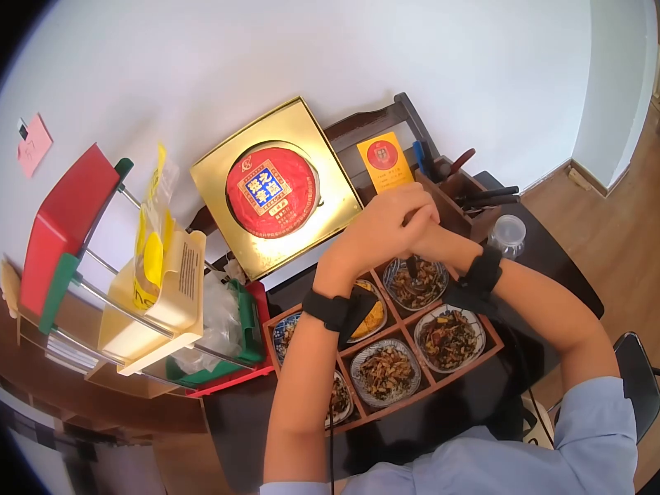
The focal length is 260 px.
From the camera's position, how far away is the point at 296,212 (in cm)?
48.9

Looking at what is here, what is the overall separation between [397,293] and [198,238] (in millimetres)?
347

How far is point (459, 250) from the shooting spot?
0.251m

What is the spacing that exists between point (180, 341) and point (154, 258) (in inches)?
4.63

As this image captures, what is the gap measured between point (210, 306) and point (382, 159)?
453mm

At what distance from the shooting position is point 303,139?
1.533 feet

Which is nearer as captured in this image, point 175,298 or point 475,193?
point 175,298

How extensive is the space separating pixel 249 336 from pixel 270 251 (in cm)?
17.6

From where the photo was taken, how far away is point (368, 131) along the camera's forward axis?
0.509 m

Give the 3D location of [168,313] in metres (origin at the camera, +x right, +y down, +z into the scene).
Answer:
(-0.215, 0.084, 0.277)

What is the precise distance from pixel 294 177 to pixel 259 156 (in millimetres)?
83

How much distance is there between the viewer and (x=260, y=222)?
0.490 meters

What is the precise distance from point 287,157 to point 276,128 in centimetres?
7.1

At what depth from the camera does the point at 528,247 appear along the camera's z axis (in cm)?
112.0

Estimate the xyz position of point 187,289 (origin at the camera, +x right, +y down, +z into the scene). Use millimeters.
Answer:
(-198, 56, 308)

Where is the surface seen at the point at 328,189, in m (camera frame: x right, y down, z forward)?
(-0.004, -0.113, 0.490)

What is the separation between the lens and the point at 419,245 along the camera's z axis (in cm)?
24.2

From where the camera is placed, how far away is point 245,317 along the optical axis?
42.3 cm

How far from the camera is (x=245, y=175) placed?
466 mm
